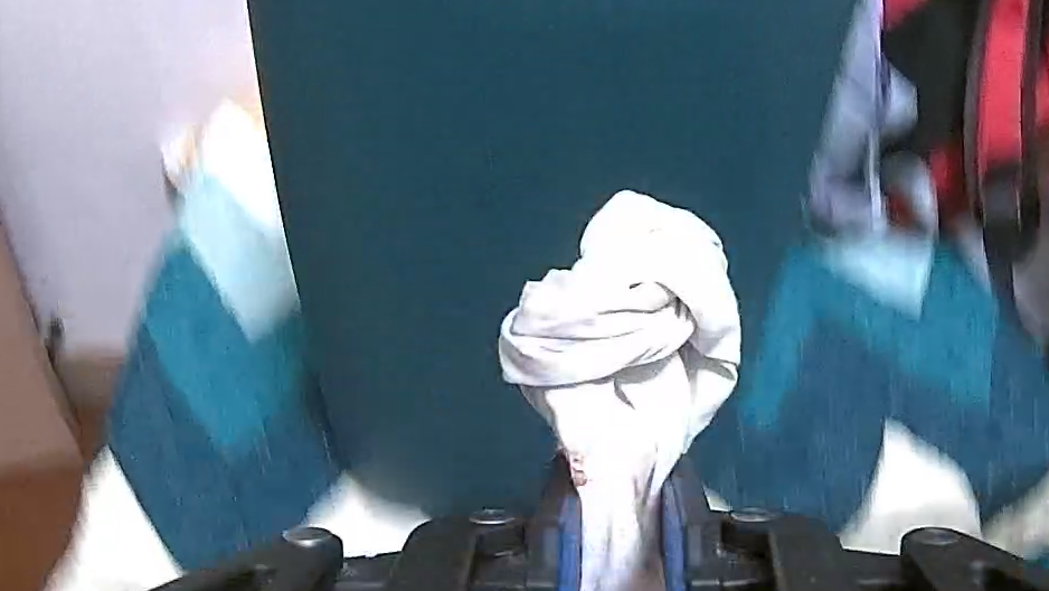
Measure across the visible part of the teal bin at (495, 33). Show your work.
Real size ≈ 19.1 cm
Edge pixels: (277, 184), (813, 146)
Size in pixels = √((813 − 277)² + (184 − 146)²) = 537 px
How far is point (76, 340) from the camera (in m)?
0.853
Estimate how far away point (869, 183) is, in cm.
60.5
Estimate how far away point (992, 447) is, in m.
0.463
